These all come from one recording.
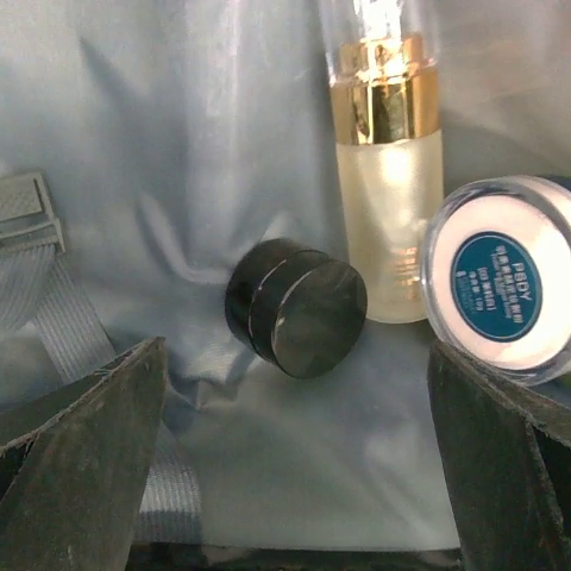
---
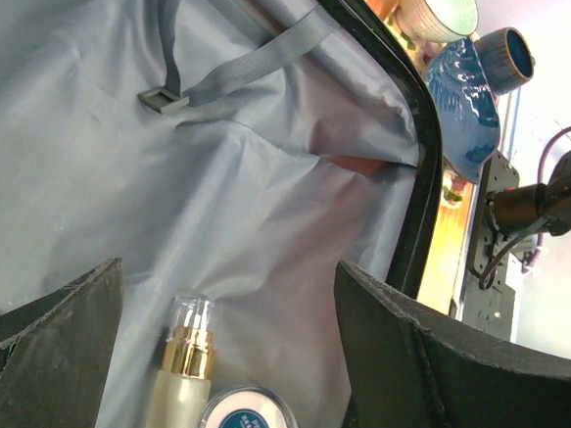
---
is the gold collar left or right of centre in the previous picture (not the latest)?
right
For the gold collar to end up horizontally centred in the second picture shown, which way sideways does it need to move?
right
